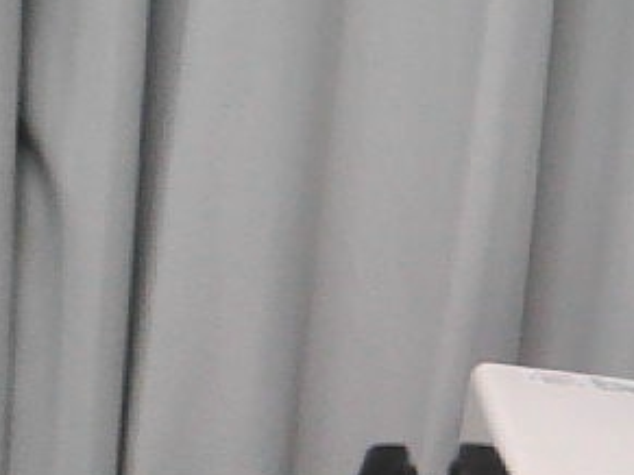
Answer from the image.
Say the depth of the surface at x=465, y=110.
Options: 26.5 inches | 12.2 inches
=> 26.5 inches
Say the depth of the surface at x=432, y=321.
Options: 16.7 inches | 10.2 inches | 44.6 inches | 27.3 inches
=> 27.3 inches
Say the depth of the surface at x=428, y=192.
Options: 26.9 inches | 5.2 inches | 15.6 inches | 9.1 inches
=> 26.9 inches
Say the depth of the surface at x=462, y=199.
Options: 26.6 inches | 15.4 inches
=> 26.6 inches
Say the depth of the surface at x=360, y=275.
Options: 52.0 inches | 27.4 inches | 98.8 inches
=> 27.4 inches
